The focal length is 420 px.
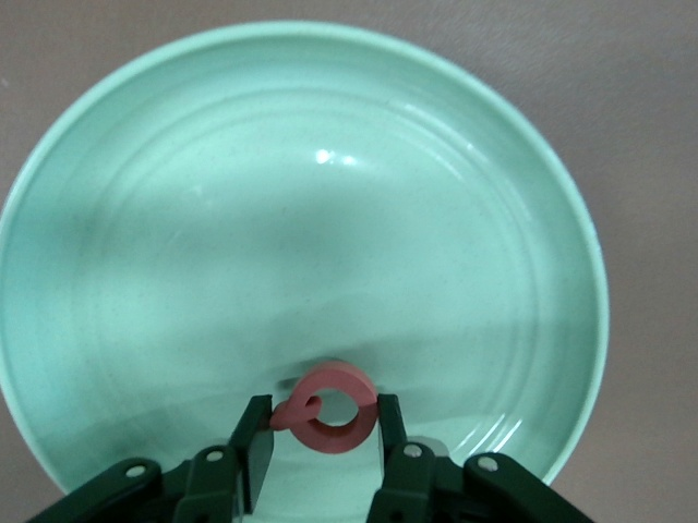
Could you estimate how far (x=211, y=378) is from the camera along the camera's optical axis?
16.3cm

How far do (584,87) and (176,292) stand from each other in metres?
0.159

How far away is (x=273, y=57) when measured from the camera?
0.401 ft

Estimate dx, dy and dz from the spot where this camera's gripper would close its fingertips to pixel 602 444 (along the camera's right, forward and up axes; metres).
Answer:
(0.115, 0.010, -0.016)

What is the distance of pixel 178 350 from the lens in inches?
6.31

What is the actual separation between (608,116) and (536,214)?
0.146 ft

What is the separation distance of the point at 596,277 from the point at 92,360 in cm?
18.0

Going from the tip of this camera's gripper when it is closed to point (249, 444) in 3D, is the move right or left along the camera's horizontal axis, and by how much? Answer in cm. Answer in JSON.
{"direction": "left", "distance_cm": 2.0}

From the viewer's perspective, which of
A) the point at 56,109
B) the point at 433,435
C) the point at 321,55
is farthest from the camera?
the point at 433,435

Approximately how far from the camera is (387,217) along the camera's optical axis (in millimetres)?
148

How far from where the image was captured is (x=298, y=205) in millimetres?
147

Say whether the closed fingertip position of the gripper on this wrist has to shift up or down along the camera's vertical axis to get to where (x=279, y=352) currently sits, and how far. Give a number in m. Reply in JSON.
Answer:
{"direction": "up", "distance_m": 0.026}

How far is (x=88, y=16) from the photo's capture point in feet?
0.443

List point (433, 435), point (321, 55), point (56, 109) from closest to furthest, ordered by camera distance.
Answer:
point (321, 55) → point (56, 109) → point (433, 435)

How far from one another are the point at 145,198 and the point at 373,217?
3.11 inches

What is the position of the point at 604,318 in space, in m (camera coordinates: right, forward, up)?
(0.082, 0.136, -0.018)

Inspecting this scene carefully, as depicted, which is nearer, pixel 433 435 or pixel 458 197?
pixel 458 197

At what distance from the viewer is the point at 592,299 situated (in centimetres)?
13.7

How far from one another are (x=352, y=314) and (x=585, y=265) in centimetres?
8.0

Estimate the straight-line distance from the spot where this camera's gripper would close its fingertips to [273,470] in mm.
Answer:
35

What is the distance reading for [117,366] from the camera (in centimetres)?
15.9

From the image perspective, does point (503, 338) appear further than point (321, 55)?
Yes

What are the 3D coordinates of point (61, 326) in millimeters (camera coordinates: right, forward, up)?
(-103, 149, -22)

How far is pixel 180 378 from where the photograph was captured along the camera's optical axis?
0.534 feet

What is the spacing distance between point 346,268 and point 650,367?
0.127 meters

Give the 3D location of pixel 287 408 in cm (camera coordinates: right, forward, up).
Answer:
(-2.3, 15.0, -5.2)

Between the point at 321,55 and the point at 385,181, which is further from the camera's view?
the point at 385,181
